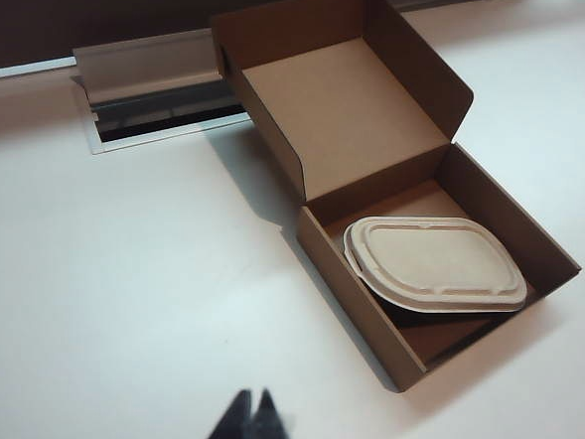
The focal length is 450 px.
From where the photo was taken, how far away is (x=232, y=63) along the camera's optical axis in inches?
18.22

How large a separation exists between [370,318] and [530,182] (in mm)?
324

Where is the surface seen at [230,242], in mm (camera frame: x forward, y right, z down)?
(471, -64, 24)

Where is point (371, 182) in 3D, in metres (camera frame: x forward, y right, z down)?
(0.478, 0.084, -0.040)

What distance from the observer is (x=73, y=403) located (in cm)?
37.1

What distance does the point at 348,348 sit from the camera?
42.1 cm

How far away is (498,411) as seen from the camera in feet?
1.33

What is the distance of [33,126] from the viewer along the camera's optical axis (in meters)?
0.53

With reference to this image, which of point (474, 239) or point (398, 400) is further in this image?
point (474, 239)

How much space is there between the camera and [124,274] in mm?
438

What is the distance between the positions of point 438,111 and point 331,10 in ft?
0.57

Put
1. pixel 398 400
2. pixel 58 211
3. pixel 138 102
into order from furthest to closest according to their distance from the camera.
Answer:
pixel 138 102, pixel 58 211, pixel 398 400

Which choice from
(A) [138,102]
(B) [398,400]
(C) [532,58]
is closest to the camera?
(B) [398,400]

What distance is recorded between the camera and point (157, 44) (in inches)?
21.89

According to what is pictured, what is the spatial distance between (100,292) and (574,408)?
1.492 ft

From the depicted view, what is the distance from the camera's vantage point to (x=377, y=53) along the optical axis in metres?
0.56

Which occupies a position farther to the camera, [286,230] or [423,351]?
[286,230]

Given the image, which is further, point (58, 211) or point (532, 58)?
point (532, 58)

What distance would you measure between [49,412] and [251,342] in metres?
0.17

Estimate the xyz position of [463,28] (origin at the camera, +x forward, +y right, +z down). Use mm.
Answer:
(757, 285, -319)

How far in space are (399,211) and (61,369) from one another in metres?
0.37

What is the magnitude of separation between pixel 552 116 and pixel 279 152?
1.479 feet

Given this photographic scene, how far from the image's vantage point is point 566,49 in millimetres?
760
